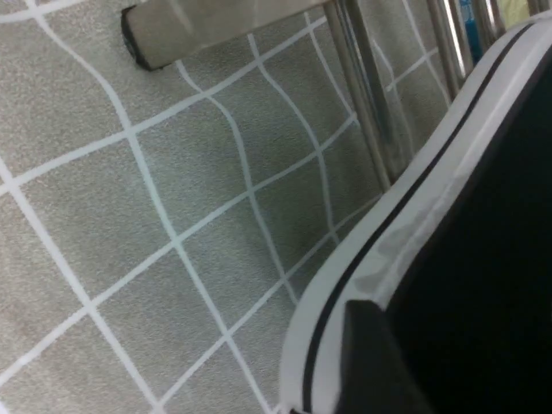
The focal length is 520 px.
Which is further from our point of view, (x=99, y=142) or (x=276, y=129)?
(x=276, y=129)

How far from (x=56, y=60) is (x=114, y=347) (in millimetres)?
98

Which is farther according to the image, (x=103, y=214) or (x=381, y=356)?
(x=103, y=214)

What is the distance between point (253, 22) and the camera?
0.153 m

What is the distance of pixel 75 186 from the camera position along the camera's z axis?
6.67 inches

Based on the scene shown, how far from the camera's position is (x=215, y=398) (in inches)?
8.39

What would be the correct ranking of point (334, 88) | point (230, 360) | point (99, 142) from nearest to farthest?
point (99, 142) → point (230, 360) → point (334, 88)

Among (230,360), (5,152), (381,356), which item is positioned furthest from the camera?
(230,360)

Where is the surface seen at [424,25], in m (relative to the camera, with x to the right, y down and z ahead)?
(0.089, -0.110, 0.318)

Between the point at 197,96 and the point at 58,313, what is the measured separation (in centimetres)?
9.4

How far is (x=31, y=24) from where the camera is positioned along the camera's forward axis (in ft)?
0.523

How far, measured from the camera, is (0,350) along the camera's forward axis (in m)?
0.154

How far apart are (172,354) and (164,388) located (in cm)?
1.3

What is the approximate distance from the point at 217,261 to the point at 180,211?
2.8cm

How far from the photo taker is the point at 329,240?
0.864 feet

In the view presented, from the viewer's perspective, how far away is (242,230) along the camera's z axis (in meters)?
0.222

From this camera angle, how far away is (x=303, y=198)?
248 mm

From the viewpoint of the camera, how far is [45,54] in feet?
0.530

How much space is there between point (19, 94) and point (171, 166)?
57 millimetres

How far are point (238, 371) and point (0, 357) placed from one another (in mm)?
98

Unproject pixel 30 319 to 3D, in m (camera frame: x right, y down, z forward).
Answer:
(-0.077, 0.035, 0.161)

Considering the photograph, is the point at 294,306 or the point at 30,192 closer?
the point at 30,192

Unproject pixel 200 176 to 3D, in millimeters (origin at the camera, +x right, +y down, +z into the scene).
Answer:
(-30, -12, 204)
